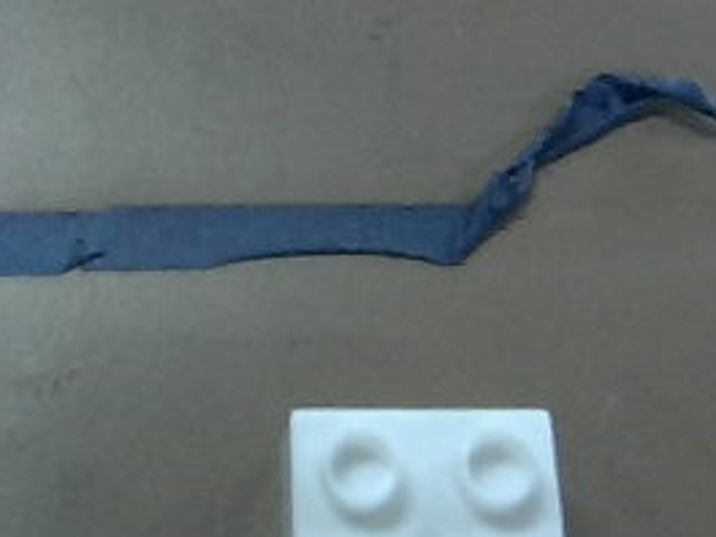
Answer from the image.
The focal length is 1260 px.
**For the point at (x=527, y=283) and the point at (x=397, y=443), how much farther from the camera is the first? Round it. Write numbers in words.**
three centimetres

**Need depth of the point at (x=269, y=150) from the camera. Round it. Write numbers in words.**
nineteen centimetres

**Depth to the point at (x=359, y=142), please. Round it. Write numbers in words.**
nineteen centimetres

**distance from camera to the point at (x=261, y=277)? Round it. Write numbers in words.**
eighteen centimetres

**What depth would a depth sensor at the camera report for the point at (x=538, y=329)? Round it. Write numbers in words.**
eighteen centimetres

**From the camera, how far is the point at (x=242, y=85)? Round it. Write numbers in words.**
nineteen centimetres

